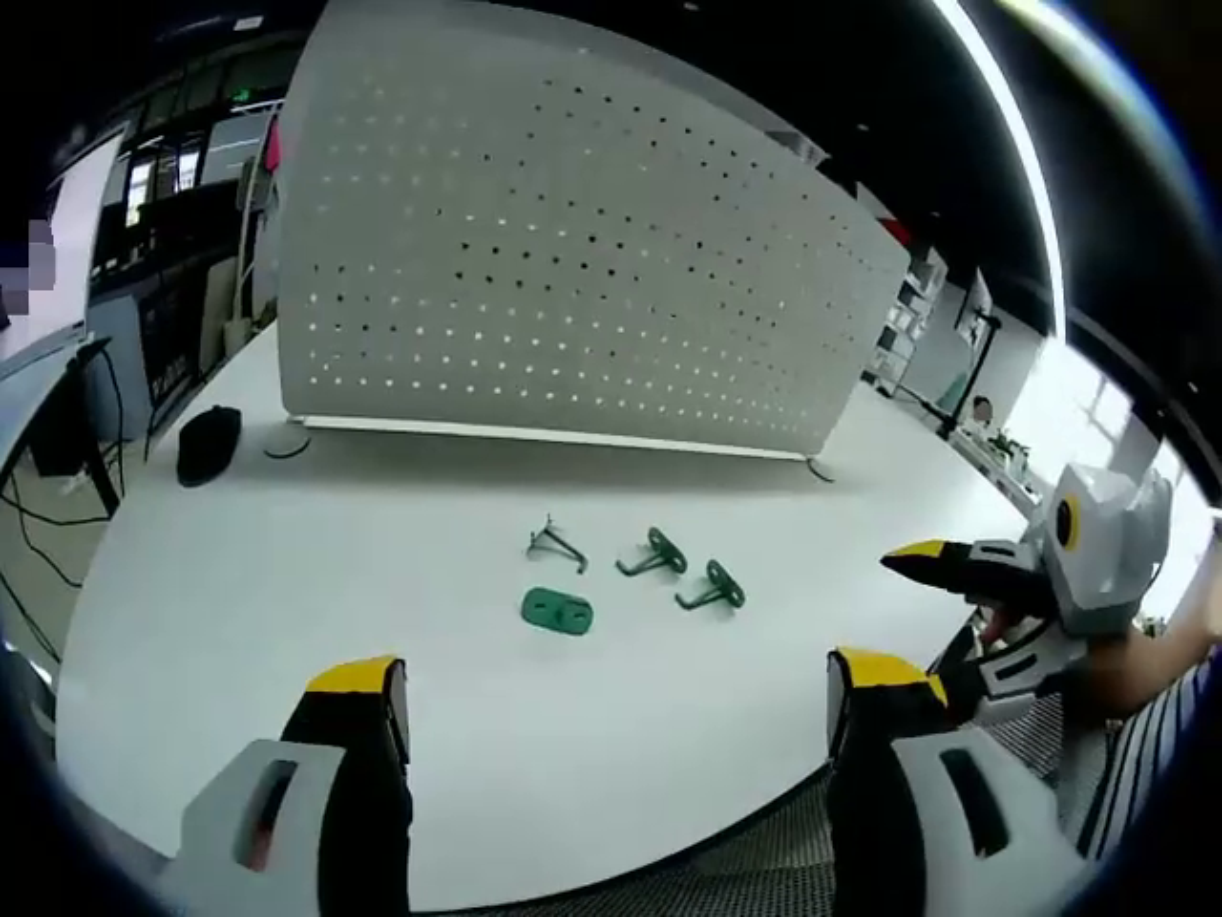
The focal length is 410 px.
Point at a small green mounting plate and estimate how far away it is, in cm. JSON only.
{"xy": [548, 610], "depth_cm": 24.0}
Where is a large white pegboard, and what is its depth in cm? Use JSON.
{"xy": [537, 237], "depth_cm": 28.9}
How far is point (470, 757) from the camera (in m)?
0.15
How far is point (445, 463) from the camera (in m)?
0.33
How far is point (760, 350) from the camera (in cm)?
43.4
